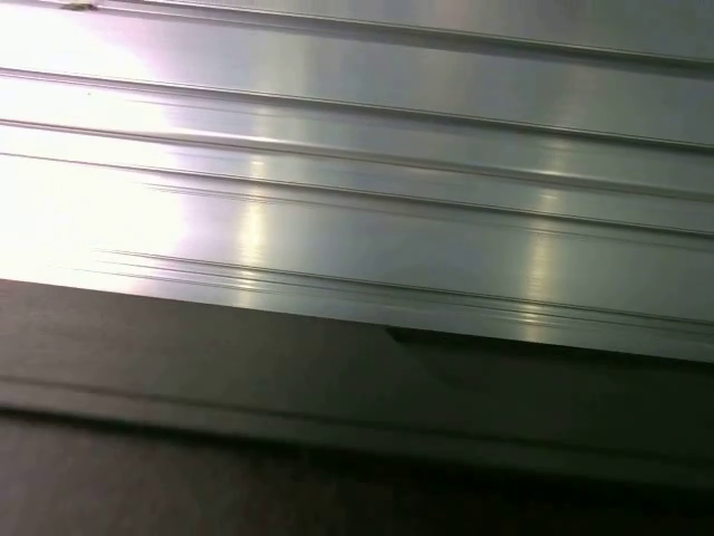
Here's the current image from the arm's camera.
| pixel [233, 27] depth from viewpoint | 8.3 in |
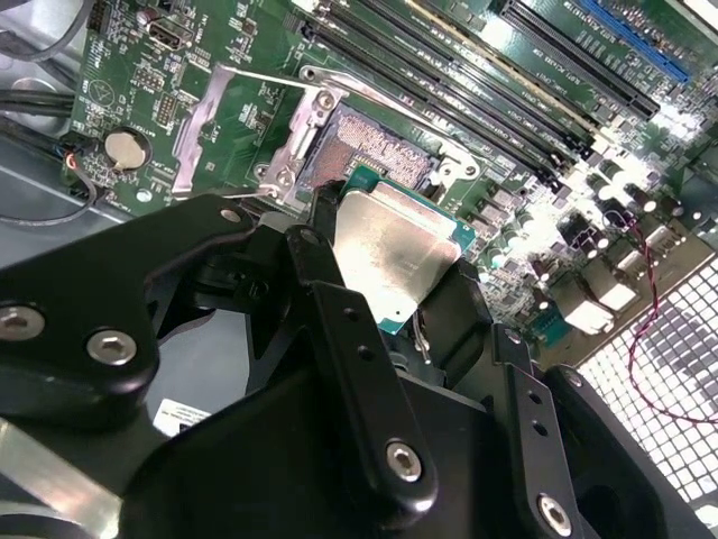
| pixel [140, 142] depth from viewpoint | 8.8 in |
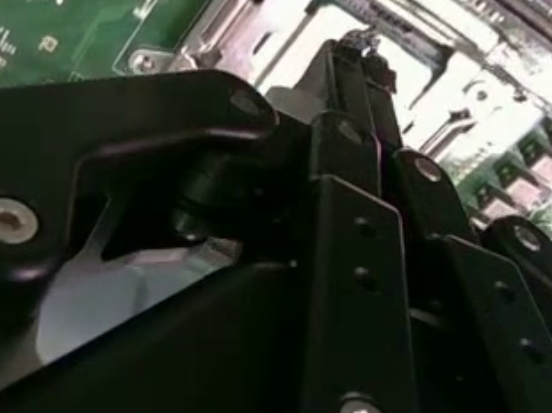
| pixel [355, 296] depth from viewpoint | 3.2 in |
